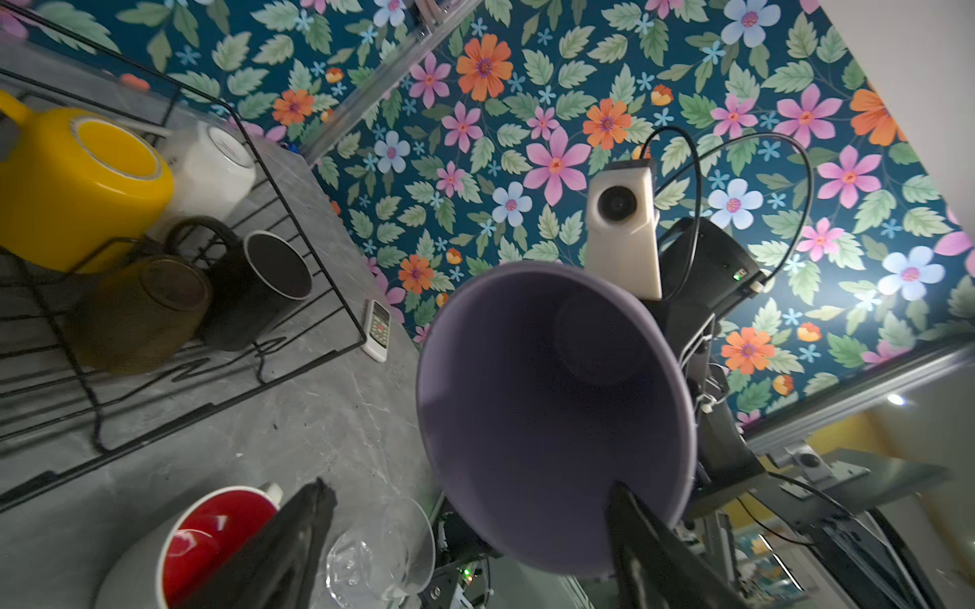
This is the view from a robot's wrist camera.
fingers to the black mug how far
approximately 29.7 cm
